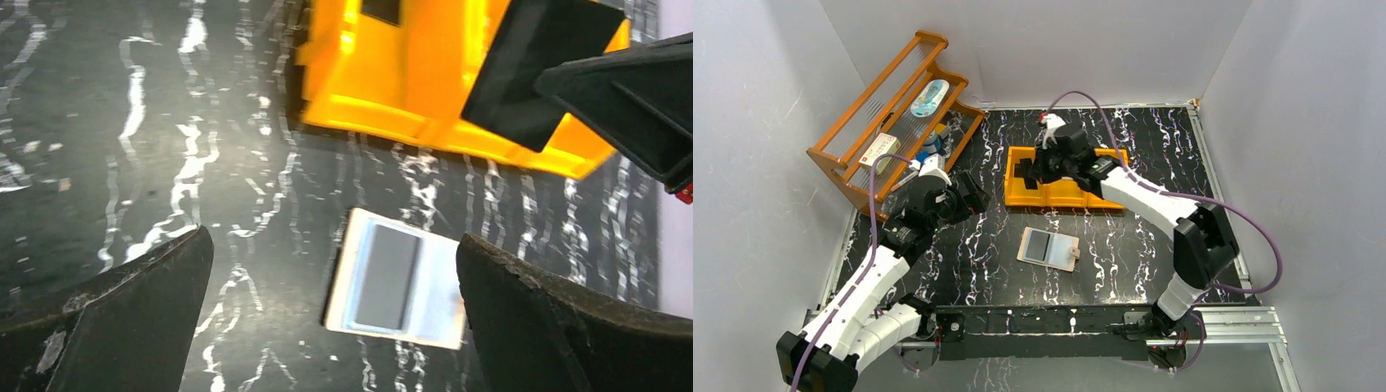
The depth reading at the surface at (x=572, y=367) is 7.7 centimeters.
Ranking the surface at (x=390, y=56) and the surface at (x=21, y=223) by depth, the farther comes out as the surface at (x=390, y=56).
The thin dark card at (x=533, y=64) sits 22.6 centimeters from the camera.
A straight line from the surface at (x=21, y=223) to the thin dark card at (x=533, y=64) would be 31.0 centimeters long.
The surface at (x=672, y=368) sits 5.4 centimeters from the camera.
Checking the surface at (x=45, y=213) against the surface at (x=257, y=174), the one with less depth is the surface at (x=45, y=213).
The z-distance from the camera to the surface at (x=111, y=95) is 26.7 centimeters.
